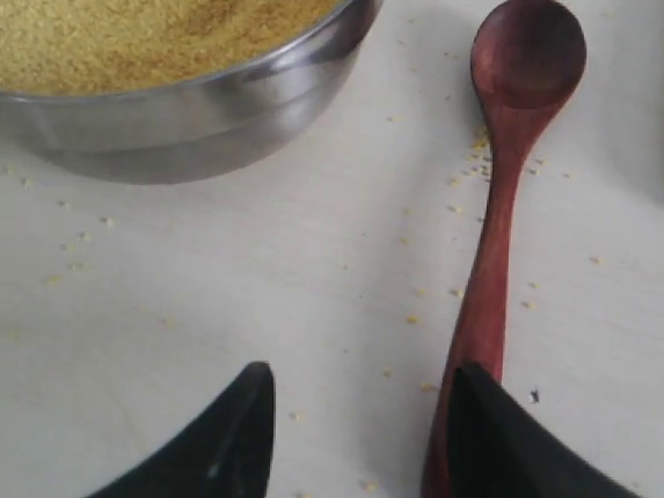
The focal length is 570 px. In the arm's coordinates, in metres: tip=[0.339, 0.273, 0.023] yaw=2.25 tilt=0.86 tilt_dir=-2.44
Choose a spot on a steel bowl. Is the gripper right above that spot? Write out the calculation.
Steel bowl: at (204, 126)
Spot straight below the gripper: (367, 436)
Offset right in the picture: about -0.038 m
Offset up in the picture: about 0.061 m
Picture right, in the arm's axes = (cos(yaw), sin(yaw)) = (cos(2.25), sin(2.25)) = (-0.628, 0.778)
Picture up, in the arm's axes = (-sin(yaw), cos(yaw)) = (-0.778, -0.628)
Move = offset right * picture right + offset up * picture up = -0.038 * (-0.628, 0.778) + 0.061 * (-0.778, -0.628) = (-0.024, -0.068) m
Target = tip + move = (0.339, 0.273) + (-0.024, -0.068) = (0.315, 0.205) m
Length of the move = sqrt((-0.024)^2 + (-0.068)^2) = 0.072 m
Lined up (within 0.02 m)? 0.072 >= 0.02, so no
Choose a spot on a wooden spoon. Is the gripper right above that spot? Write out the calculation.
Wooden spoon: at (528, 51)
Spot straight below the gripper: (367, 436)
Offset right in the picture: about 0.059 m
Offset up in the picture: about 0.137 m
Picture right, in the arm's axes = (cos(yaw), sin(yaw)) = (cos(2.25), sin(2.25)) = (-0.628, 0.778)
Picture up, in the arm's axes = (-sin(yaw), cos(yaw)) = (-0.778, -0.628)
Move = offset right * picture right + offset up * picture up = 0.059 * (-0.628, 0.778) + 0.137 * (-0.778, -0.628) = (-0.144, -0.040) m
Target = tip + move = (0.339, 0.273) + (-0.144, -0.040) = (0.195, 0.233) m
Length of the move = sqrt((-0.144)^2 + (-0.040)^2) = 0.149 m
Lined up (within 0.02 m)? 0.149 >= 0.02, so no
